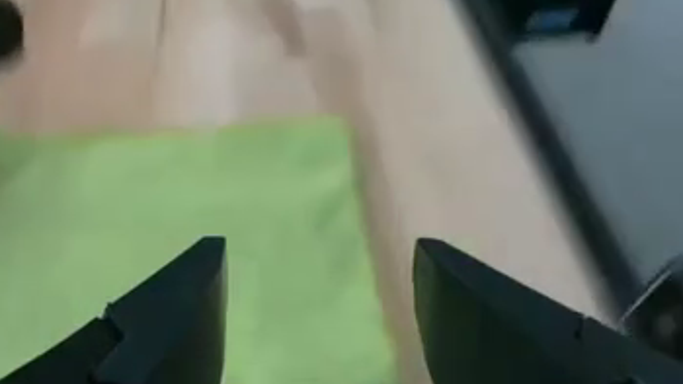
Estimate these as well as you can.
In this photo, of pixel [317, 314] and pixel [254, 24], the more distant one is pixel [254, 24].
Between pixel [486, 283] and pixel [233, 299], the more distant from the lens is pixel [233, 299].
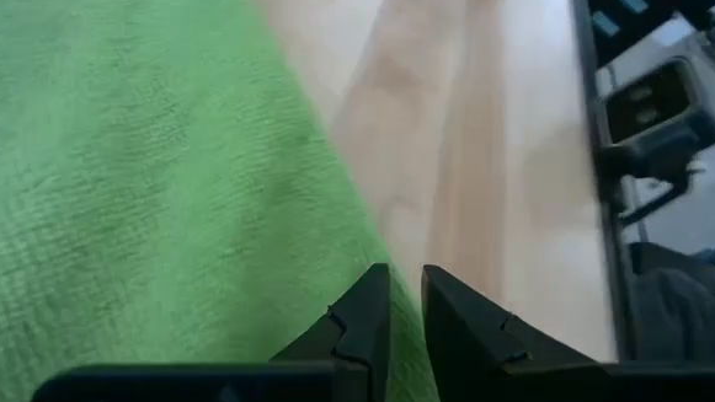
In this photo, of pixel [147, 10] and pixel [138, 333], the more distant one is pixel [147, 10].
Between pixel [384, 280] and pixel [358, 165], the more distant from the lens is pixel [358, 165].
